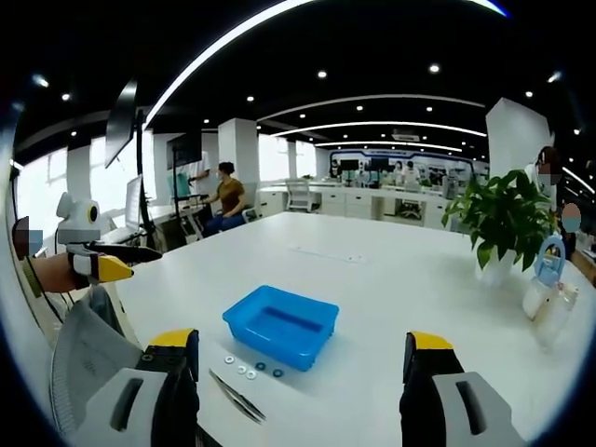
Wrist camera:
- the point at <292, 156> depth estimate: 551 cm
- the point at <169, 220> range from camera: 178 cm
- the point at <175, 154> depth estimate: 158 cm
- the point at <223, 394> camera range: 19 cm
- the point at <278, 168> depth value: 563 cm
